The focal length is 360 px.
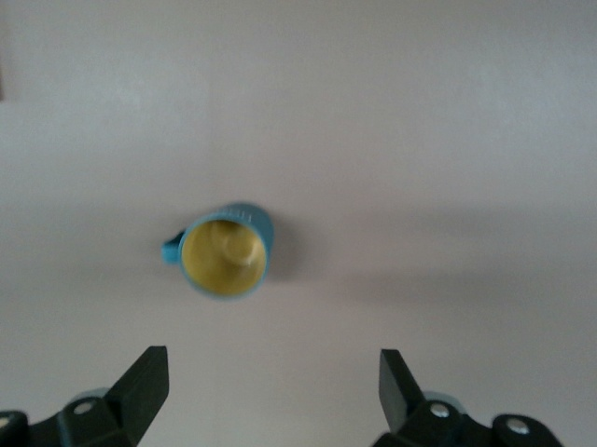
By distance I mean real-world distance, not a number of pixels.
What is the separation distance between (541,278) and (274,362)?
338 mm

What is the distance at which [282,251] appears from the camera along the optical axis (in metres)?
0.425

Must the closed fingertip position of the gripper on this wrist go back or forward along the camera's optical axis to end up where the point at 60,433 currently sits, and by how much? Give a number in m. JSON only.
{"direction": "back", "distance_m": 0.068}

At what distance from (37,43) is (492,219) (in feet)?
1.748

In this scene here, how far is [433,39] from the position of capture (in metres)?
0.369

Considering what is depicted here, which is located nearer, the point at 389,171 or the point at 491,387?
the point at 389,171

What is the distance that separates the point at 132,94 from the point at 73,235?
18.2cm

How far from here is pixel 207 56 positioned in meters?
0.379

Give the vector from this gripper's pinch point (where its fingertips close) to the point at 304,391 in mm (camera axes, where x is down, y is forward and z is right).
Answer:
(156, 302, 16)

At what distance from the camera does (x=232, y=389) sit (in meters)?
0.468

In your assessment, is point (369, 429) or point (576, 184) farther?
point (369, 429)

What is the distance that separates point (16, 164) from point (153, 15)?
0.762ft

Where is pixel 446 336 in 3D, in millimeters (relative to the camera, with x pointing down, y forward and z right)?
(138, 442, 179)

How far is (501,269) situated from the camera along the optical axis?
0.422m

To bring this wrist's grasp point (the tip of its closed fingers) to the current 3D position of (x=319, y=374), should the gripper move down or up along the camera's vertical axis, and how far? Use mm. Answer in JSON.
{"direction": "down", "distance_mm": 132}

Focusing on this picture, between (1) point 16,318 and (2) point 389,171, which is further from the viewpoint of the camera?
(1) point 16,318

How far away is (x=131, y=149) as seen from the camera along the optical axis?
404 mm

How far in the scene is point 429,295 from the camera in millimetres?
431

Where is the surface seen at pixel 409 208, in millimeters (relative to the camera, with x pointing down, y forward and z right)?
(-19, 409, 123)

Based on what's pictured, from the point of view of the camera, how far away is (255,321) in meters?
0.446

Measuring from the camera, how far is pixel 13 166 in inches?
16.21

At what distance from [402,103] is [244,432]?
0.460m

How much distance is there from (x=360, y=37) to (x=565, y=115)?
0.235m

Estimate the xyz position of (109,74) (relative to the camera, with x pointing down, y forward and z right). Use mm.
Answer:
(-162, 386, -206)

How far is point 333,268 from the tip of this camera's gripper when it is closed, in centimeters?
26.9
